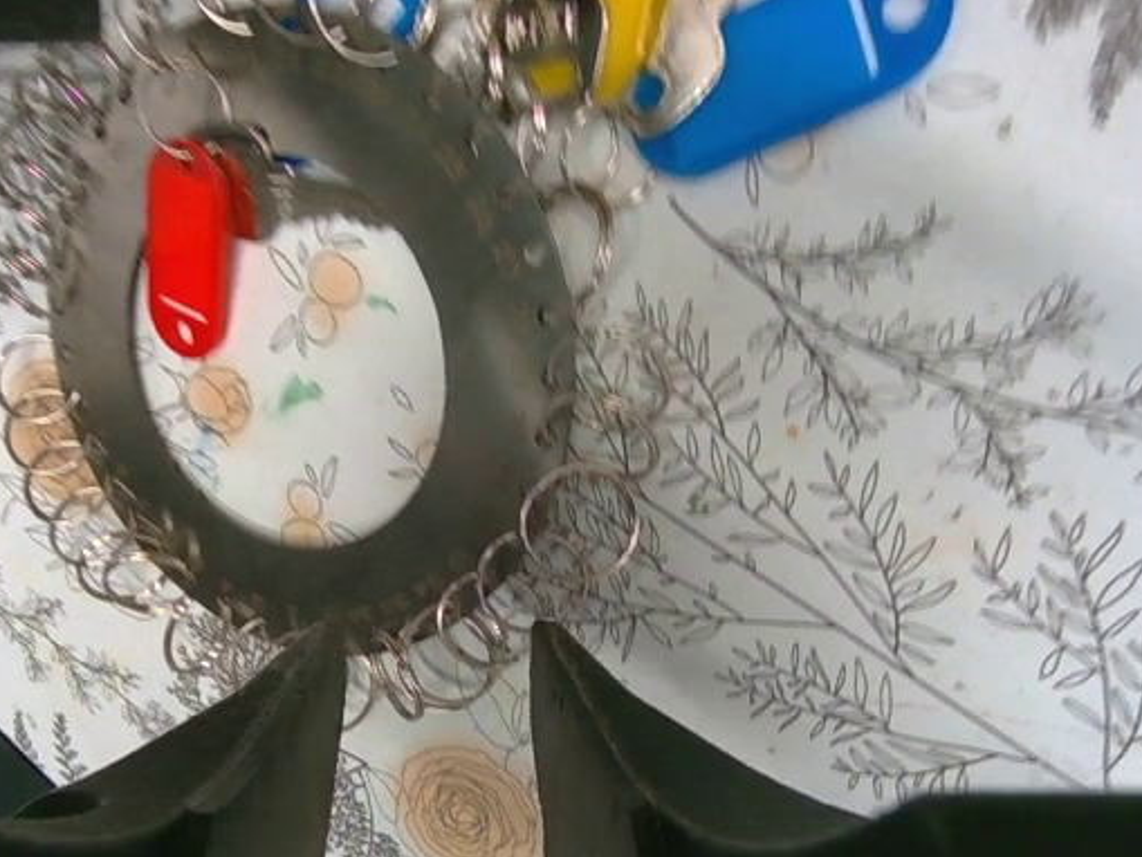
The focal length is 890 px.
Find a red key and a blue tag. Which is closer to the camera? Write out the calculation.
Red key: at (189, 191), depth: about 18.6 cm
Blue tag: at (817, 48), depth: about 13.5 cm
Compare the depths: 13.5 < 18.6
Closer to the camera: blue tag
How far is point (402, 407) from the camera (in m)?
0.19
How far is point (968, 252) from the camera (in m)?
0.14
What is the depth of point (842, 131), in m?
0.14
